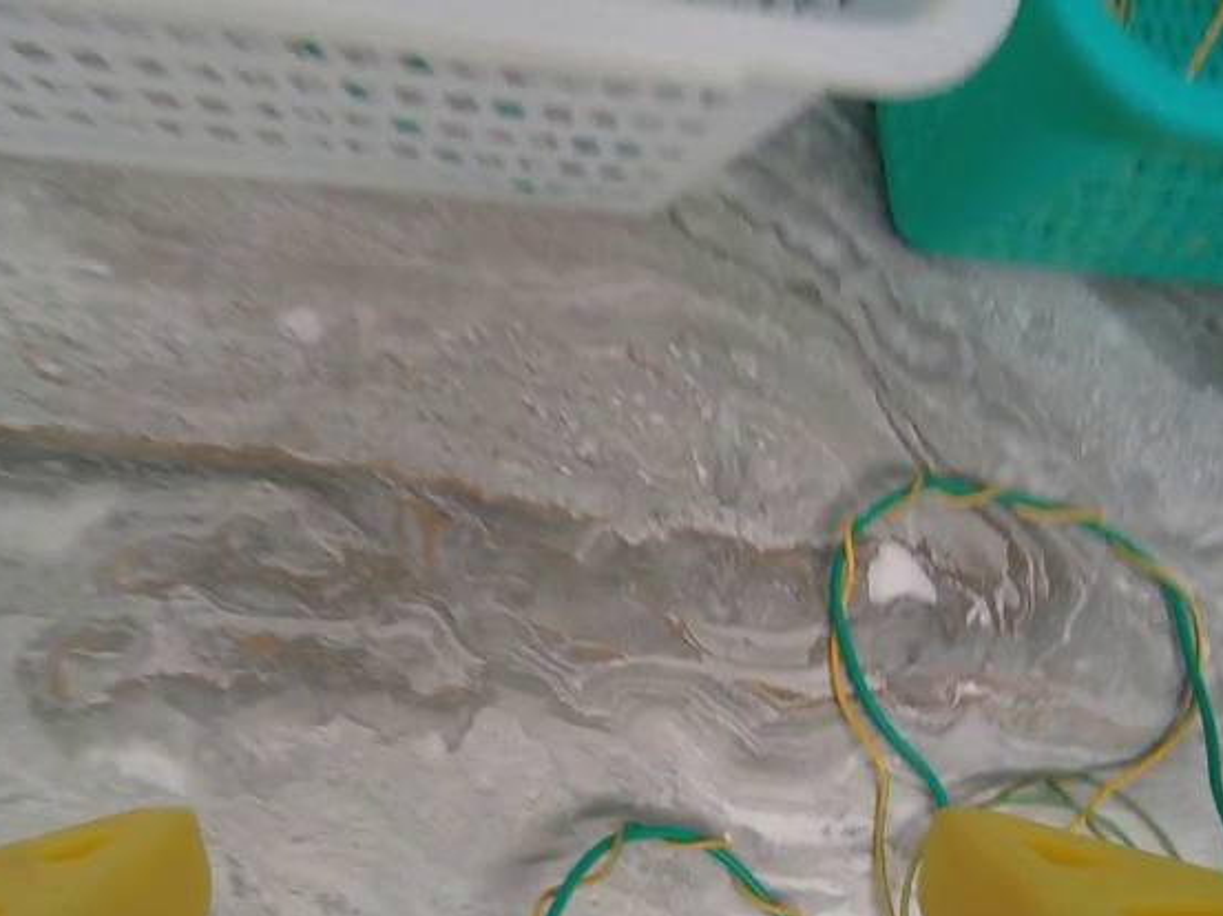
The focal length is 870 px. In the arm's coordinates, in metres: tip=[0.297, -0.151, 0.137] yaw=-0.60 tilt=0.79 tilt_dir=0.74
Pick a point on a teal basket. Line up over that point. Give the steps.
Teal basket: pixel (1078, 155)
Going straight down, the gripper lands at: (447, 834)
Error right in the picture: about 0.134 m
Error up in the picture: about 0.151 m
Picture right, in the arm's axes = (cos(yaw), sin(yaw)) = (cos(-0.60), sin(-0.60)) = (0.825, -0.565)
Picture up, in the arm's axes = (-sin(yaw), cos(yaw)) = (0.565, 0.825)
Move = error right * picture right + error up * picture up = 0.134 * (0.825, -0.565) + 0.151 * (0.565, 0.825) = (0.196, 0.049) m
Target = tip + move = (0.297, -0.151) + (0.196, 0.049) = (0.493, -0.102) m
Length of the move = sqrt(0.196^2 + 0.049^2) = 0.202 m
Lined up already (within 0.02 m)? 0.202 >= 0.02, so no
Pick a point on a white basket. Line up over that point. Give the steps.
White basket: pixel (607, 105)
Going straight down, the gripper lands at: (447, 834)
Error right in the picture: about 0.019 m
Error up in the picture: about 0.145 m
Picture right, in the arm's axes = (cos(yaw), sin(yaw)) = (cos(-0.60), sin(-0.60)) = (0.825, -0.565)
Picture up, in the arm's axes = (-sin(yaw), cos(yaw)) = (0.565, 0.825)
Move = error right * picture right + error up * picture up = 0.019 * (0.825, -0.565) + 0.145 * (0.565, 0.825) = (0.098, 0.109) m
Target = tip + move = (0.297, -0.151) + (0.098, 0.109) = (0.395, -0.042) m
Length of the move = sqrt(0.098^2 + 0.109^2) = 0.147 m
Lined up already (within 0.02 m)? 0.147 >= 0.02, so no
